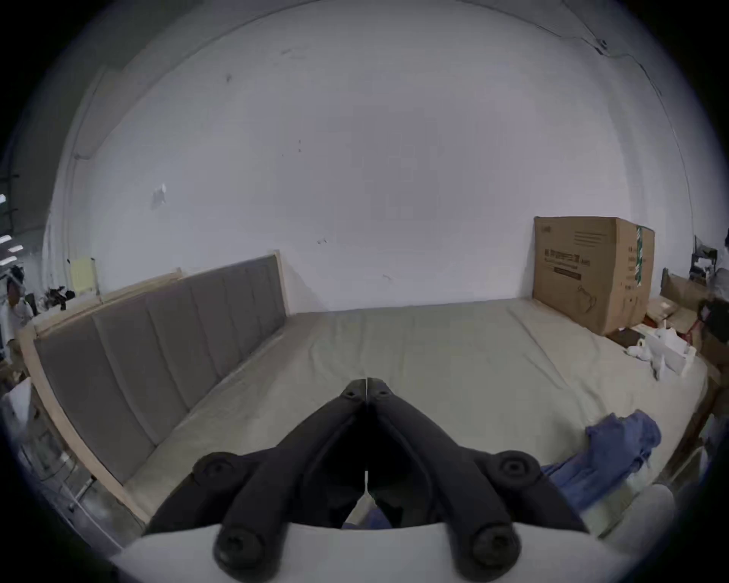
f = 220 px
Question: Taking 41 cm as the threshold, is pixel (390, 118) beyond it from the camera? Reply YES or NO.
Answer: YES

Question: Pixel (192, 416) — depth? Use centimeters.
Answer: roughly 40.3 cm

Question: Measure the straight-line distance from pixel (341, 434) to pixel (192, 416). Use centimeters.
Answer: roughly 63.8 cm

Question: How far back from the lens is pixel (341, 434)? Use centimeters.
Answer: roughly 7.0 cm

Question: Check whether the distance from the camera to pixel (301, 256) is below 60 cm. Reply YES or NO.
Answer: NO

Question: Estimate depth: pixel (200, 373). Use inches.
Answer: roughly 19.6 in

